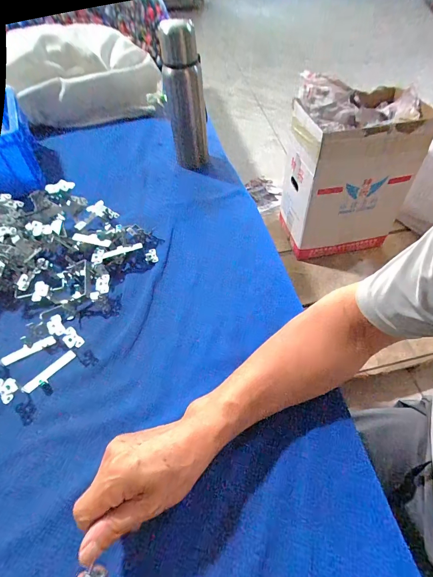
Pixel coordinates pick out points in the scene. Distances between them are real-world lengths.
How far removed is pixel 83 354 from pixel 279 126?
7.975 ft

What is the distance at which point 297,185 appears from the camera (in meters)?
1.16

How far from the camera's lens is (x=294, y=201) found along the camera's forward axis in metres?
1.23

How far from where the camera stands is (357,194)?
108.1cm

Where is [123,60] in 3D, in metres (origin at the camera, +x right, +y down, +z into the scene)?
(-0.251, -0.618, 0.824)

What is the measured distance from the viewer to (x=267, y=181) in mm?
1807

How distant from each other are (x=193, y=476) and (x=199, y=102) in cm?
65.4

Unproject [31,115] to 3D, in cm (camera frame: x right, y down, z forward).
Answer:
(-48.9, -45.5, 80.1)

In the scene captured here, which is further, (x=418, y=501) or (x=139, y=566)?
(x=418, y=501)

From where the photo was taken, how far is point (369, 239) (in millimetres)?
1296

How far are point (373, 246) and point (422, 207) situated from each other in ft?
0.88

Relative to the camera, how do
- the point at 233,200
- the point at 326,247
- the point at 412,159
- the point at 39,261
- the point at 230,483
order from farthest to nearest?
the point at 326,247, the point at 412,159, the point at 233,200, the point at 39,261, the point at 230,483

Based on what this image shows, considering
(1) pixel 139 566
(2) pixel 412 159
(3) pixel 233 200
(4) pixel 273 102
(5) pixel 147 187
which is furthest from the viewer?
(4) pixel 273 102

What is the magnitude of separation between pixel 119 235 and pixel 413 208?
1313 millimetres

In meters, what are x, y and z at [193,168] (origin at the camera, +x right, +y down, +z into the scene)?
(-0.054, -0.276, 0.698)

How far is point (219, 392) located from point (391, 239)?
1274 mm

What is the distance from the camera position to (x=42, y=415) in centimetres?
36.8

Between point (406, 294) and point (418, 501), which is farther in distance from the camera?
point (418, 501)

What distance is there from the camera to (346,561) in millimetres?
287

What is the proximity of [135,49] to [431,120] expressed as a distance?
0.89 m

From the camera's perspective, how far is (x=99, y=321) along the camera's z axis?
0.45 metres

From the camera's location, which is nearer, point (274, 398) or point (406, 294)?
point (406, 294)

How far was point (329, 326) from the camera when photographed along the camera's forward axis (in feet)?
1.13
